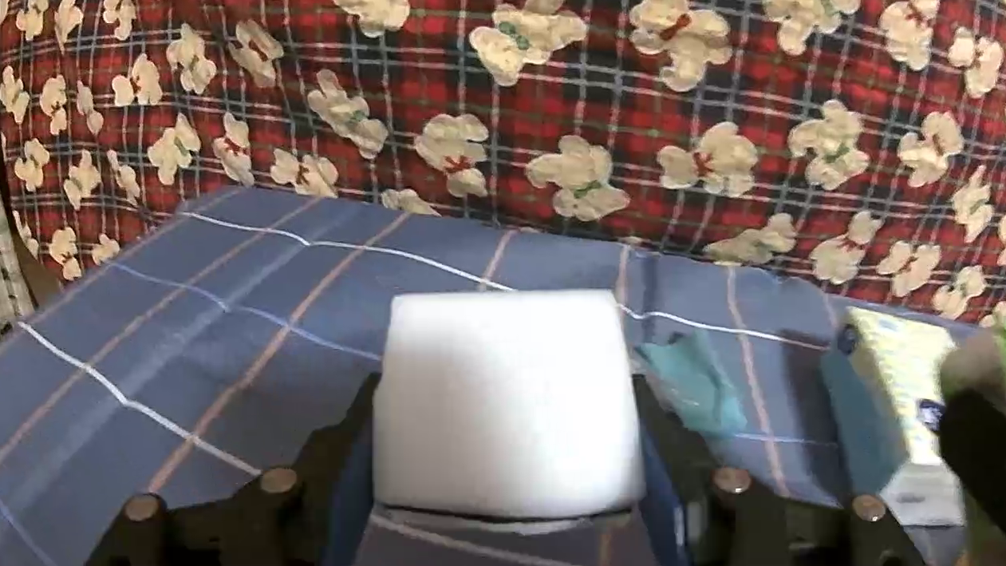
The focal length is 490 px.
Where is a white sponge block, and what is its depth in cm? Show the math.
Location: (503, 405)
Edges: (374, 408), (634, 403)
Apparent size = sqrt((634 - 374)^2 + (408 - 403)^2) = 260 px
Actual size: about 5.7 cm
Depth = focal length * actual size / apparent size = 490 * 5.7 / 260 = 10.7 cm
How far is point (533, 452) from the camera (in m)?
0.10
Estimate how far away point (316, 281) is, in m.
0.30
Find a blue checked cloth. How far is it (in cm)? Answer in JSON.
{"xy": [183, 370], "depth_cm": 21.1}
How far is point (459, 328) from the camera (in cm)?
11.2
